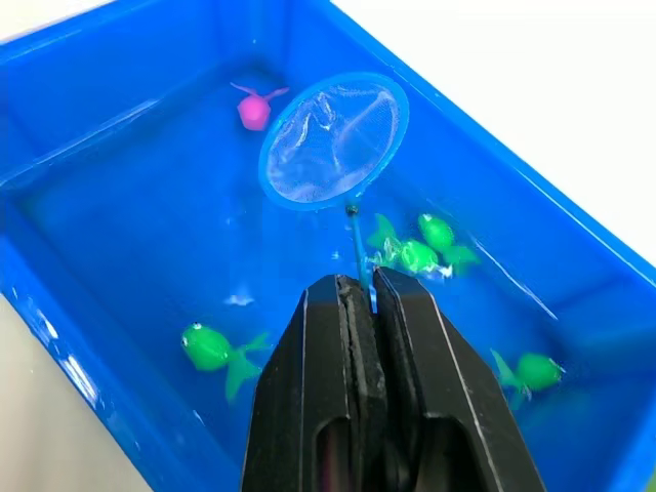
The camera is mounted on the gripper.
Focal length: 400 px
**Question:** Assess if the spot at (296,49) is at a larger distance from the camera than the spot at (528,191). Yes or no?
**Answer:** yes

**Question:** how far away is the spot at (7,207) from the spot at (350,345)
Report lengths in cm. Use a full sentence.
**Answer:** A straight line from the spot at (350,345) to the spot at (7,207) would be 19.9 centimeters long.

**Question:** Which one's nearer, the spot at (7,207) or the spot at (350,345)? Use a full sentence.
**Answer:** Of the spot at (7,207) and the spot at (350,345), the camera is closer to the spot at (350,345).

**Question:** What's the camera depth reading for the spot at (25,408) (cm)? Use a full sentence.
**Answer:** The camera depth at the spot at (25,408) is 15.7 centimeters.

